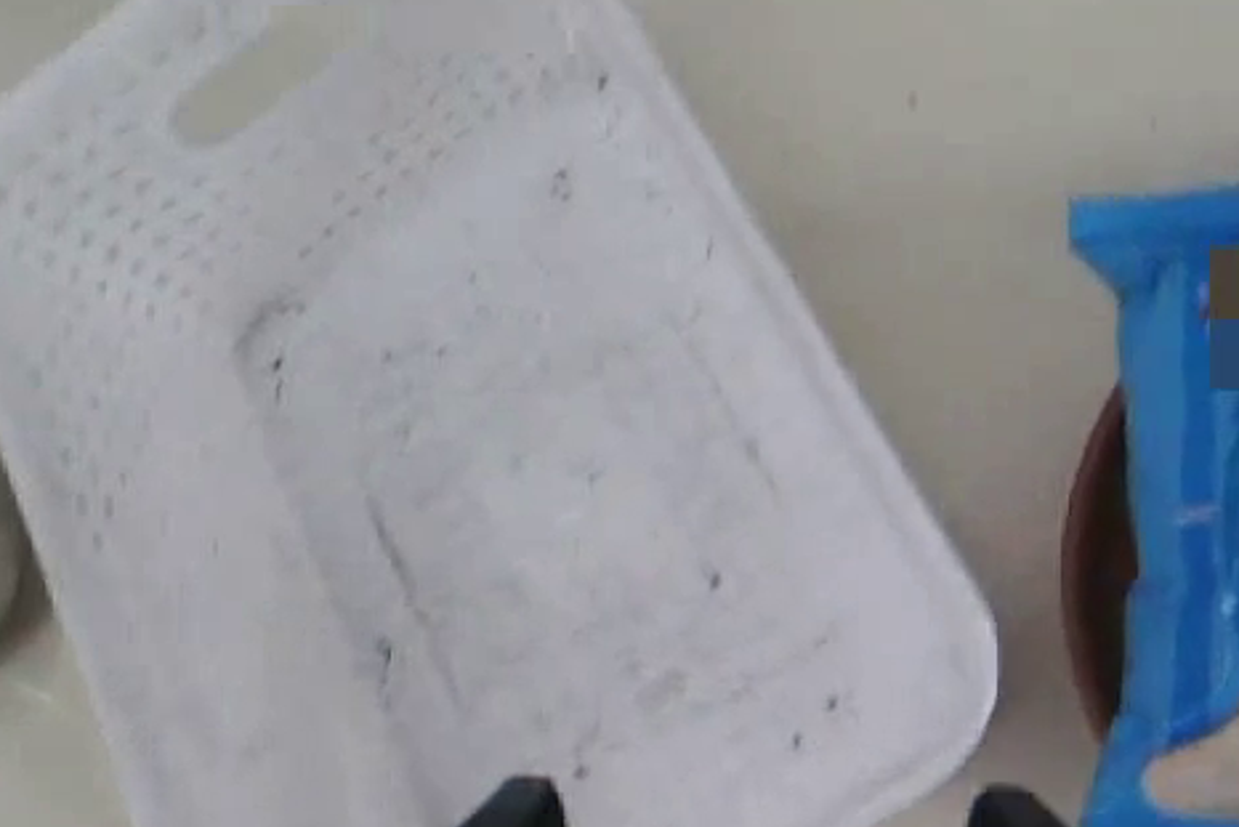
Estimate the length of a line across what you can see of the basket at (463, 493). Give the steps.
True size ≈ 17.6 cm
Edges: (53, 594), (814, 320)
Size in pixels = sqrt((814 - 53)^2 + (594 - 320)^2) = 809 px
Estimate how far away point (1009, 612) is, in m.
0.28
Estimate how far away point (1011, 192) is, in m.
0.30
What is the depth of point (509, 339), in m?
0.33
